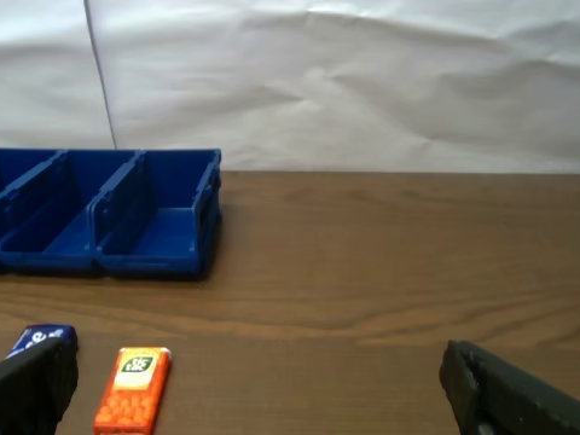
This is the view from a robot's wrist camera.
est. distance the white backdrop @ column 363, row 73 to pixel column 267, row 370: 16.0 in
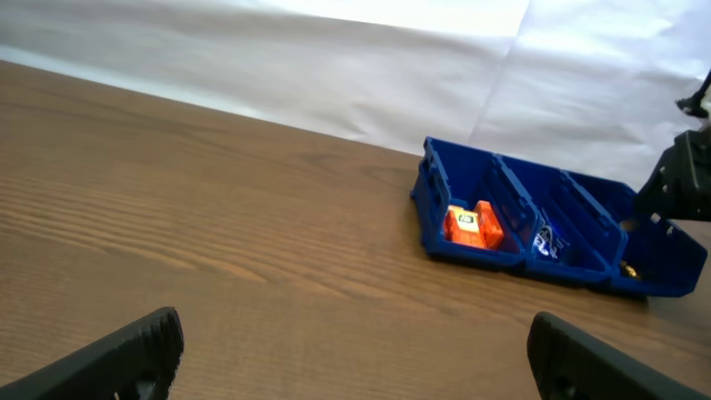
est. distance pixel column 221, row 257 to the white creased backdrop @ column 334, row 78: 13.4 in
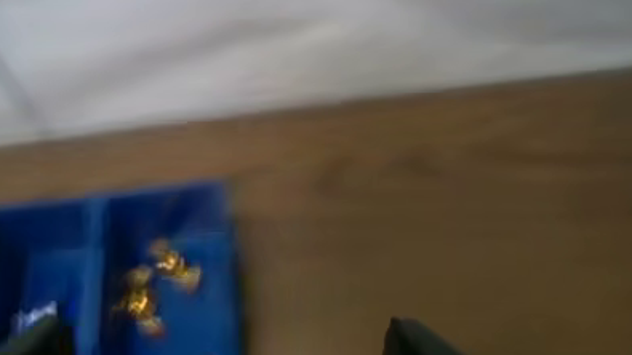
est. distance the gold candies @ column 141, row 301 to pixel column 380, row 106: 11.3 in
